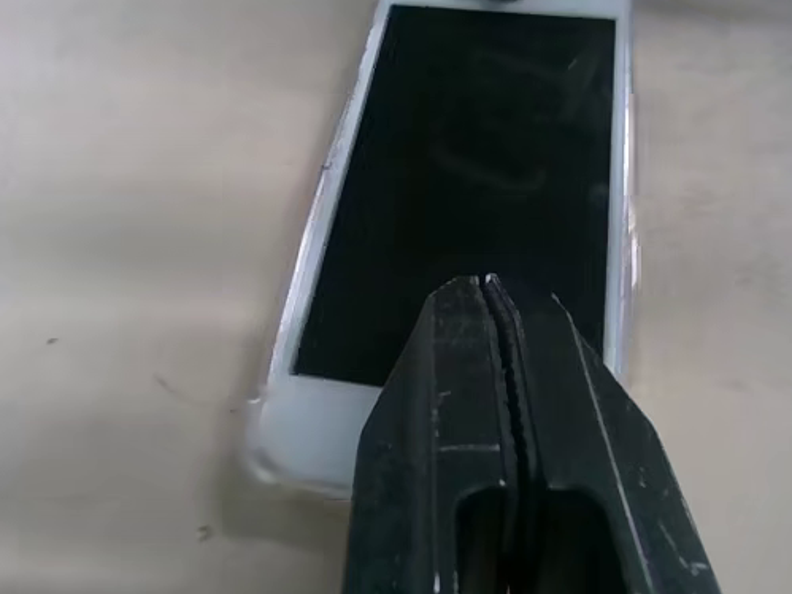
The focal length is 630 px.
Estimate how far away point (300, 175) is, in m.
0.128
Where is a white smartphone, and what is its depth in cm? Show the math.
Location: (480, 159)
Opposite edges: (318, 189), (632, 286)
Size in pixels = sqrt((632 - 318)^2 + (286 - 189)^2) = 329 px
Actual size: about 6.2 cm
Distance = focal length * actual size / size in pixels = 630 * 6.2 / 329 = 11.9 cm
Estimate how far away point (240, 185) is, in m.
0.128
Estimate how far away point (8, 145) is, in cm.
13.4
